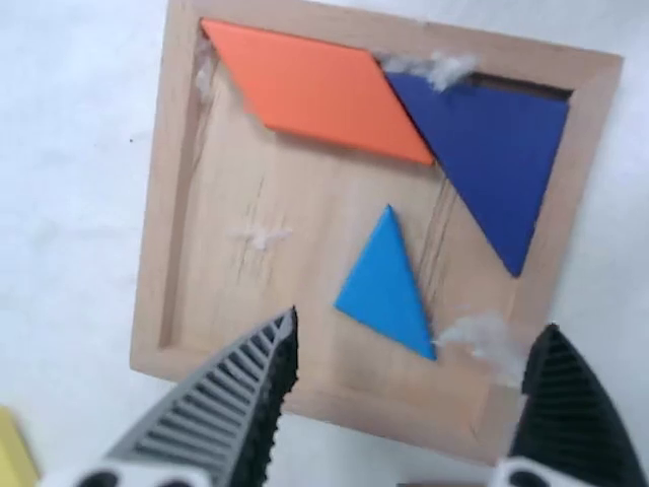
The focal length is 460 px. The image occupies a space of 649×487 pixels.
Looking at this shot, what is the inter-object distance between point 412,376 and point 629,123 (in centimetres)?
9.3

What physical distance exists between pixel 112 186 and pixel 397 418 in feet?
0.388

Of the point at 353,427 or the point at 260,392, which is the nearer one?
the point at 260,392

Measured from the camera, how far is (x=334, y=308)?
0.144m

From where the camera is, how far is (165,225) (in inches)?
5.56

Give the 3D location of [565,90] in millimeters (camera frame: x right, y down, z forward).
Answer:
(61, -39, 117)

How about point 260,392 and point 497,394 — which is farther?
point 497,394

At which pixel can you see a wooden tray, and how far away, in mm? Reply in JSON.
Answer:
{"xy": [254, 203], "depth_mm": 142}

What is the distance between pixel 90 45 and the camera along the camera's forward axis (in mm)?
143

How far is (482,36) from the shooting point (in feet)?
0.383

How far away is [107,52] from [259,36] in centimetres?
5.2

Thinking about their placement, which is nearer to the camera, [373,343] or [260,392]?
[260,392]

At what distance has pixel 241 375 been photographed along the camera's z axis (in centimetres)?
9.7

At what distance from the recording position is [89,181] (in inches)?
5.97

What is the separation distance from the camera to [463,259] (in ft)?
0.441

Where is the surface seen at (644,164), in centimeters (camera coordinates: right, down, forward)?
(8.5, -2.1, 12.2)

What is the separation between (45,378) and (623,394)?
0.194m

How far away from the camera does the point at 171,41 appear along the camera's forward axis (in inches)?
5.15
